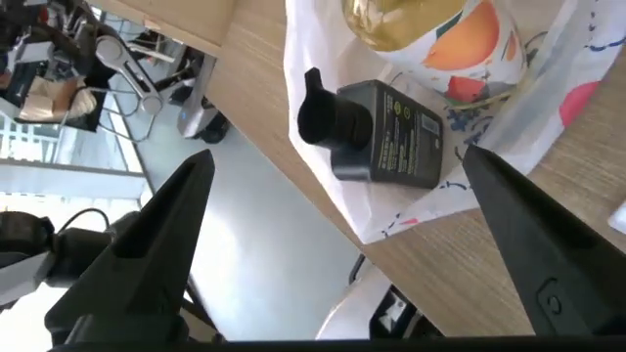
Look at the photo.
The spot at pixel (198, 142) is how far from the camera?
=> 203.1cm
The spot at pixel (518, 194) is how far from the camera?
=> 8.9cm
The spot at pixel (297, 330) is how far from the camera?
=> 130.6cm
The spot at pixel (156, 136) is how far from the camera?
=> 250.4cm
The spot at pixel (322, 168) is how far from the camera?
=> 23.9cm
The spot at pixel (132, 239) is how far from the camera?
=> 8.1cm
